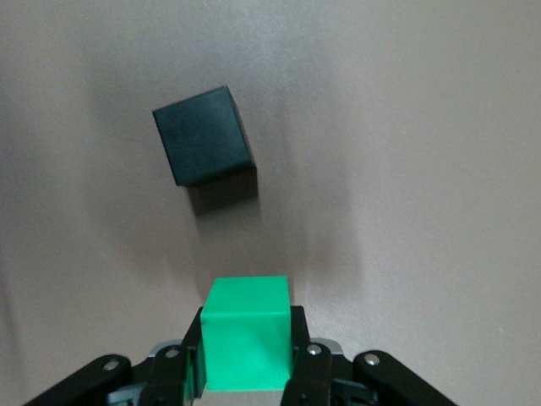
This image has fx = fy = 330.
depth margin the black cube at (203, 147) over pixel (342, 393) - 33 mm
distance camera to the bright green cube at (248, 338) - 125 mm
distance from the bright green cube at (248, 338) to pixel (262, 337) - 5 mm
